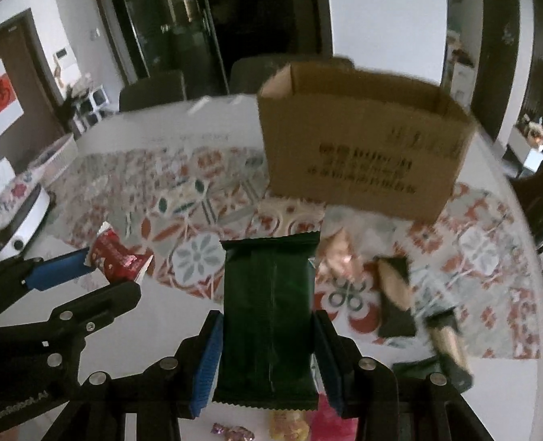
**Measure the pink packet at column 330, row 429 to the yellow packet at column 288, row 429, straight line. Use millimeters.**
~34 millimetres

**How big is the depth gap between the dark green snack packet at column 268, row 318 and the spot at pixel column 196, row 388, in millimeters?**
~46 millimetres

**Of the gold wrapper at column 340, row 256 and the yellow packet at column 288, row 429, which has the smaller depth?**
the yellow packet

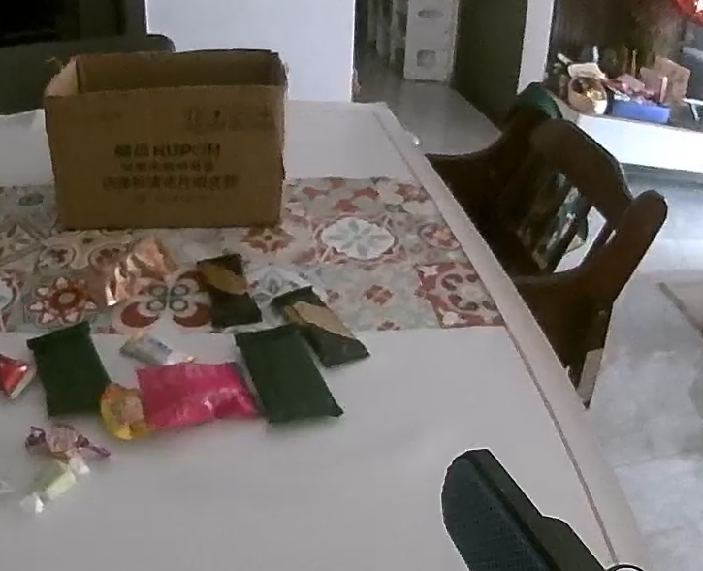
**Measure the open cardboard box at column 167, row 153 to the pink packet at column 193, row 394, straight line. Use millimeters.**
~263 millimetres

**How big is the depth gap between the spot at pixel column 681, row 403 and the pink packet at column 193, row 394, in millimeters?**
~1145 millimetres

**Of the spot at pixel column 673, row 448 and the open cardboard box at column 167, row 153, which has the smaller depth?**
the open cardboard box at column 167, row 153

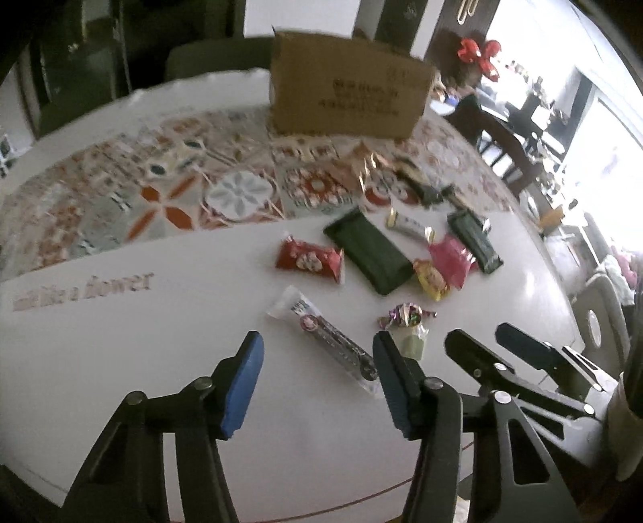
**Measure the spot at pixel column 338, row 241 to the spot at pixel column 158, row 250, straight line. Use millimeters.**
~176 millimetres

**Of the white table at column 121, row 342 and the patterned runner at column 161, row 193, which has the smaller depth?**
the white table

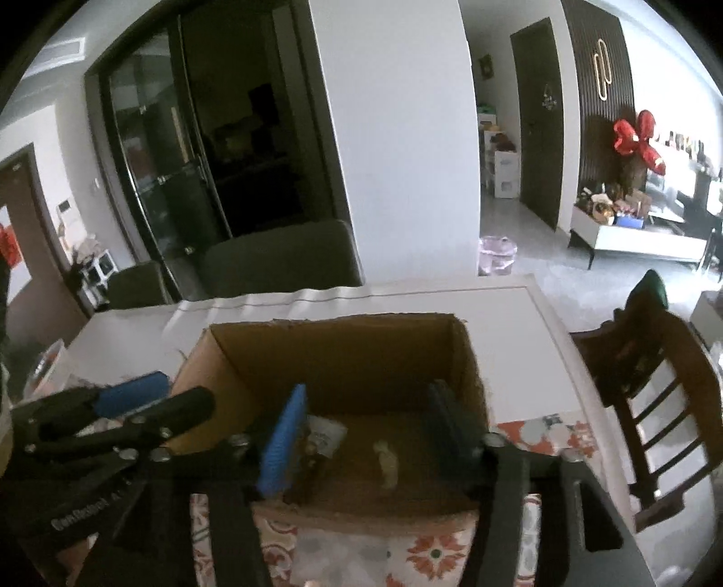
**Measure the open cardboard box at column 343, row 342 to the small pale wrapped snack at column 387, row 458, straight line. Use millimeters.**
~132 millimetres

**Of the spot at pixel column 529, row 139 and the open cardboard box at column 343, row 342, which has the smaller depth?**
the open cardboard box at column 343, row 342

